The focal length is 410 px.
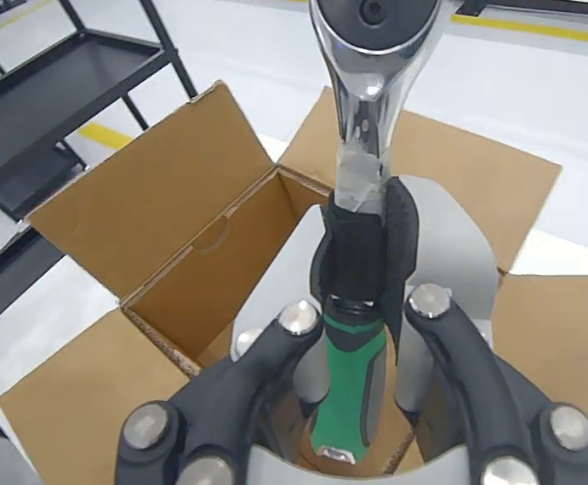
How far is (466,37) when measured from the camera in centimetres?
197.6

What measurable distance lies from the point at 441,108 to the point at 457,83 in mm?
201

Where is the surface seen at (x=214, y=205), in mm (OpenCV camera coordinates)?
(-88, -37, 489)

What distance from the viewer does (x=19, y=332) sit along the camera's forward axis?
68.5cm

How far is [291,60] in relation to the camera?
2.17 metres

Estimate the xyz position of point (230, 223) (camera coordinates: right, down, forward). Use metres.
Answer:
(-0.073, -0.017, 0.504)

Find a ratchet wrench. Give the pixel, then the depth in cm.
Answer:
(364, 115), 9.6 cm

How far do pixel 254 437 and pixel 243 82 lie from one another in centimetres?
224.5

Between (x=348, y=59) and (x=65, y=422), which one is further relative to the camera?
(x=65, y=422)

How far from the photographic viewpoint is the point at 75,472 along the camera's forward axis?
13.38 inches

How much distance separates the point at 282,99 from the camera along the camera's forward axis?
6.449ft

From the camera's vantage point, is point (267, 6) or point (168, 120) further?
point (267, 6)

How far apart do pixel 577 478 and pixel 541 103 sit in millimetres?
1902

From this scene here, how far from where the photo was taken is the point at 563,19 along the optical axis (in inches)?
73.49

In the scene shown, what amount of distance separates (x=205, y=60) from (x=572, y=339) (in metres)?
2.48

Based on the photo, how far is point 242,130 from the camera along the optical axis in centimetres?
48.5

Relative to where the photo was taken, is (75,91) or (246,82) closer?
(75,91)

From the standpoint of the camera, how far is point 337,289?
12.1cm
